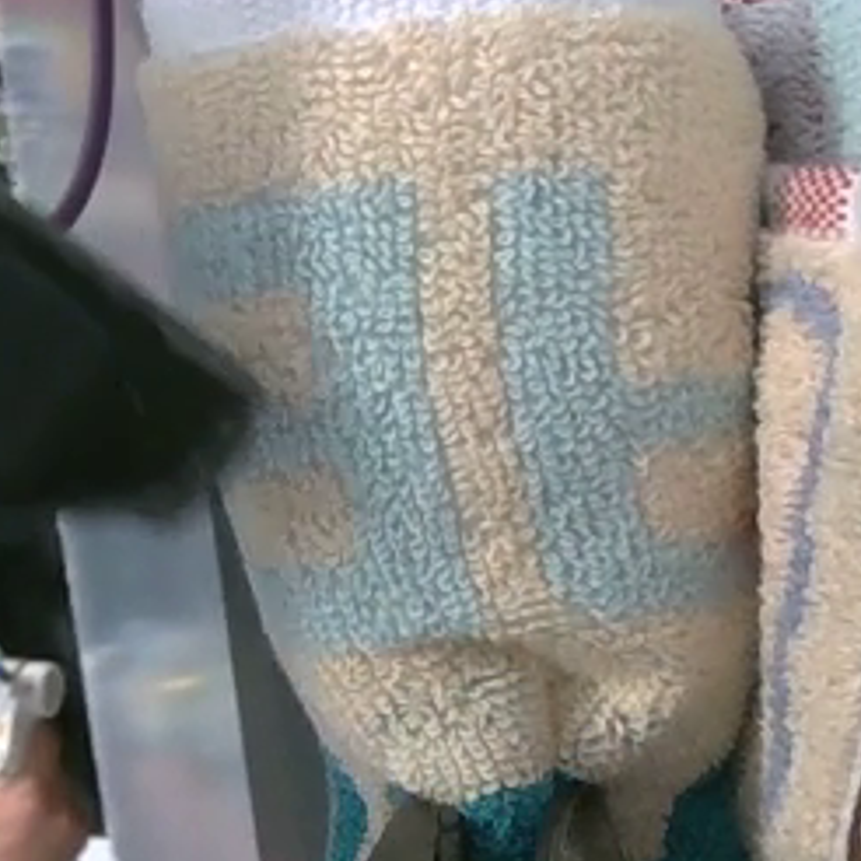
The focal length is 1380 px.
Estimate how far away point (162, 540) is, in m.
0.47
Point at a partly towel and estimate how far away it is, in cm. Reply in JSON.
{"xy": [460, 176], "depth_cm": 11.1}
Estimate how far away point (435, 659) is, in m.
0.13
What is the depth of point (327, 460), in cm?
12.0
